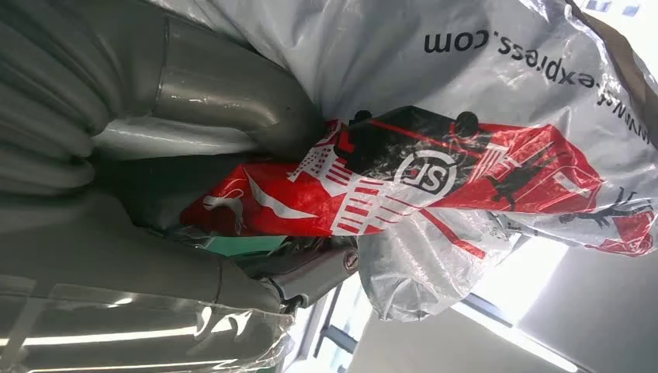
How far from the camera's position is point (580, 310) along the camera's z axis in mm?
2130

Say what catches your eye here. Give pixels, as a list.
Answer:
- package [465, 155]
